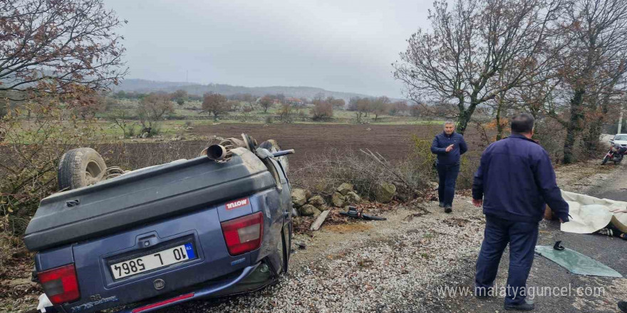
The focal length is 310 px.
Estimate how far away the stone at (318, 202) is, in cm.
609.4
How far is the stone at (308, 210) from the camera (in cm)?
575.0
